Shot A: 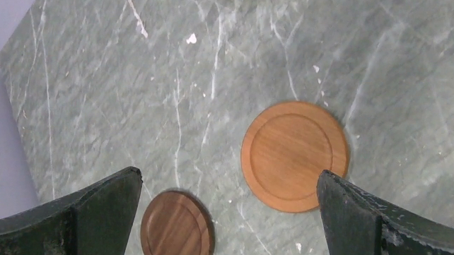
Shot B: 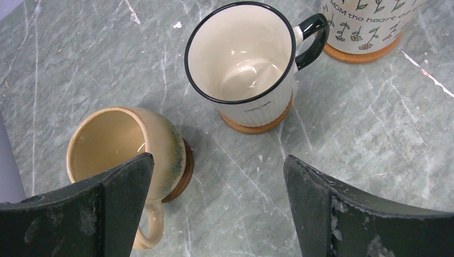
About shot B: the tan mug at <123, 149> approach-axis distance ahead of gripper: 2.6 inches
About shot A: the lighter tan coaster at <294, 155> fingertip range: 4.3 inches
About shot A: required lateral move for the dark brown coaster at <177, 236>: left
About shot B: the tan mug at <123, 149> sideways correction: left: 4.4 inches
